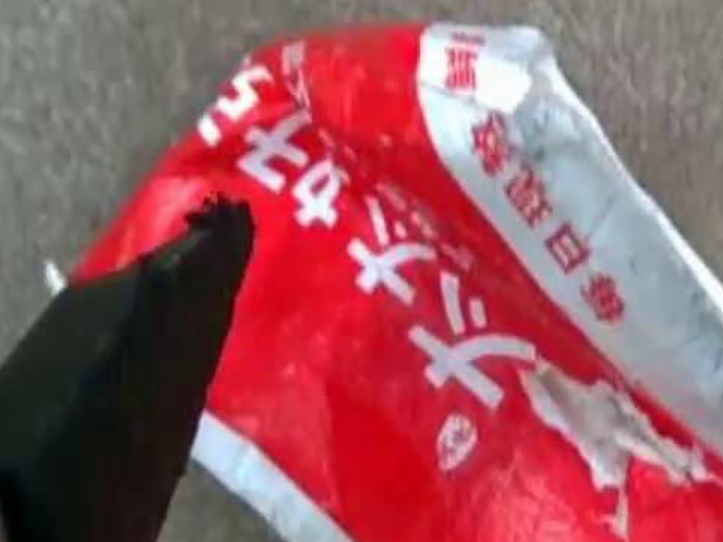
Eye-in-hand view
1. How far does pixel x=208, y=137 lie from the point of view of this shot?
5.9 in
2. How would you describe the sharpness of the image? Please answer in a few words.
Somewhat blurry and soft
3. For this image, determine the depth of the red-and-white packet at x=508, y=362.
5.8 in
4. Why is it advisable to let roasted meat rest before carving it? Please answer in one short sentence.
Resting helps the meat retain its juices when it is carved.
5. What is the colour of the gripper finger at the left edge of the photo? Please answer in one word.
Black
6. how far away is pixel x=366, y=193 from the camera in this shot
5.8 in
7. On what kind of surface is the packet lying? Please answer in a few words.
A plain greyish-brown surface
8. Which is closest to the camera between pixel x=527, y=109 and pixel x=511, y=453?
pixel x=527, y=109
